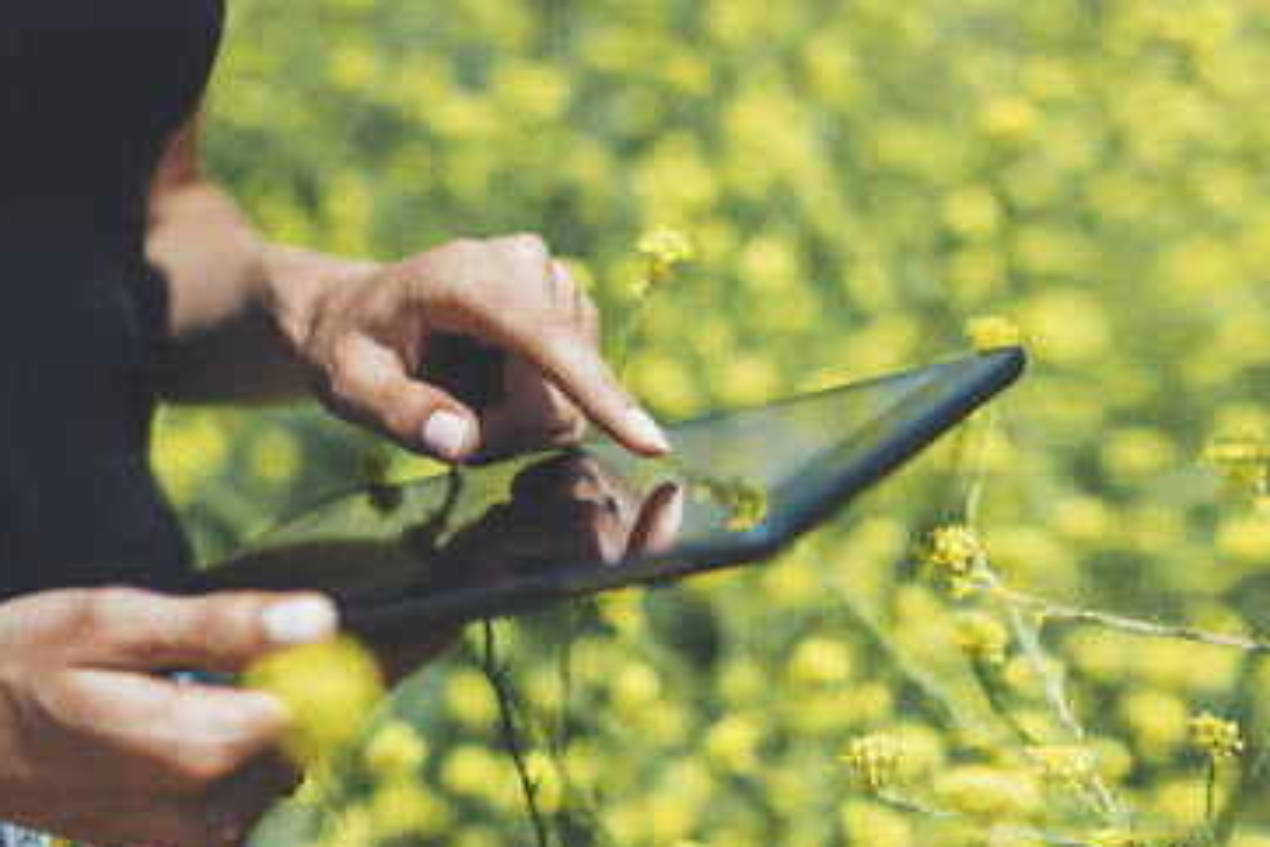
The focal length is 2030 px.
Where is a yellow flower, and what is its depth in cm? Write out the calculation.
Pixel: (320, 691)
Edge pixels: (243, 684), (383, 687)
Size in the image = √((383 - 243)² + (687 - 684)²) = 140 px
Actual size ≈ 3.2 cm
Depth = focal length × actual size / size in the image = 2030 × 3.2 / 140 = 46.4 cm
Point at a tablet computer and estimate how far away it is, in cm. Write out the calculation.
Pixel: (607, 509)
Edge pixels: (208, 586), (1019, 369)
Size in the image = √((1019 - 208)² + (586 - 369)²) = 840 px
Actual size ≈ 22.9 cm
Depth = focal length × actual size / size in the image = 2030 × 22.9 / 840 = 55.3 cm
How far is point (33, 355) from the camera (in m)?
0.639
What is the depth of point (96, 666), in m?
0.453
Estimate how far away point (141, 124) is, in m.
0.666
